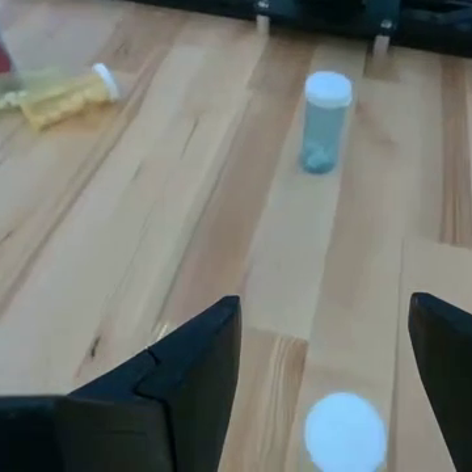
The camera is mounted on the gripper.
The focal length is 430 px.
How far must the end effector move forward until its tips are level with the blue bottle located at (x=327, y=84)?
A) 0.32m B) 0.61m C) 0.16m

C

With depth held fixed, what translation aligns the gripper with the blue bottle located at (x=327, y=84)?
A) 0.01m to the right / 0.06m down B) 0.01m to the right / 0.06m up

B

